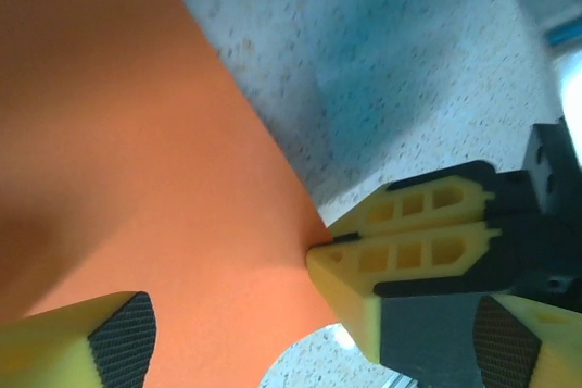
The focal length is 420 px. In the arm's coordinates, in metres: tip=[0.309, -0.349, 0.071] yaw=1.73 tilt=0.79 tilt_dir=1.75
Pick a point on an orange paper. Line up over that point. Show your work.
Orange paper: pixel (123, 170)
Spot straight below the gripper: (189, 218)
Error right in the image ≈ -0.015 m
Error up in the image ≈ 0.021 m
Image right, in the arm's axes = (cos(yaw), sin(yaw)) = (cos(1.73), sin(1.73)) = (-0.159, 0.987)
Image up, in the arm's axes = (-sin(yaw), cos(yaw)) = (-0.987, -0.159)
Move = error right × image right + error up × image up = -0.015 × (-0.159, 0.987) + 0.021 × (-0.987, -0.159) = (-0.018, -0.018) m
Goal = tip + move = (0.309, -0.349) + (-0.018, -0.018) = (0.291, -0.367) m
Distance to move = √((-0.018)² + (-0.018)²) = 0.025 m
Already lined up (within 0.02 m)? 0.025 ≥ 0.02, so no
